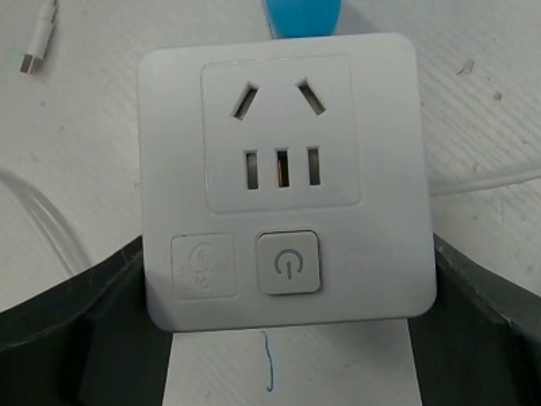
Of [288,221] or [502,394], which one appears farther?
[288,221]

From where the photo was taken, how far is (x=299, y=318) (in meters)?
0.106

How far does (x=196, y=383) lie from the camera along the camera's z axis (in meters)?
0.220

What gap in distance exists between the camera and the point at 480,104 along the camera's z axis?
18.6 cm

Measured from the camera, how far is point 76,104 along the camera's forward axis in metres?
0.224

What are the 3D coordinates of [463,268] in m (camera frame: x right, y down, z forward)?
(0.038, 0.013, 0.104)

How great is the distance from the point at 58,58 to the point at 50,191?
0.056 meters

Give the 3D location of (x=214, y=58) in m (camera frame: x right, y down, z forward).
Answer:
(-0.011, -0.030, 0.108)

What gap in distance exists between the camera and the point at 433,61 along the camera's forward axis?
7.42 inches

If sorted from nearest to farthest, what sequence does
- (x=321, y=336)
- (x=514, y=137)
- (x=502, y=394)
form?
1. (x=502, y=394)
2. (x=514, y=137)
3. (x=321, y=336)

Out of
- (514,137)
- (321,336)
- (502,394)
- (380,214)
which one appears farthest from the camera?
(321,336)

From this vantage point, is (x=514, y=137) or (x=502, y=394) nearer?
(x=502, y=394)

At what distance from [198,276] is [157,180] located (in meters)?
0.021

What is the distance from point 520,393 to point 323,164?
2.12 inches

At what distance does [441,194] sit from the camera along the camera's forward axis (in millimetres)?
191

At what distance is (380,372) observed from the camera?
20.2cm

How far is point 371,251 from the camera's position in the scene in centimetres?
10.5

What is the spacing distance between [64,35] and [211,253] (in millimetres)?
160

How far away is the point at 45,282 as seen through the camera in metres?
0.233

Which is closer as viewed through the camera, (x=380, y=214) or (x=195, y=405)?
(x=380, y=214)

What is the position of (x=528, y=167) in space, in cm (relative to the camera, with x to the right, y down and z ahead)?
(9.2, -1.3, 18.4)

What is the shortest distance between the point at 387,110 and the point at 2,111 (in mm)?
190

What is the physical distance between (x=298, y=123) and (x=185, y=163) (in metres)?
0.024
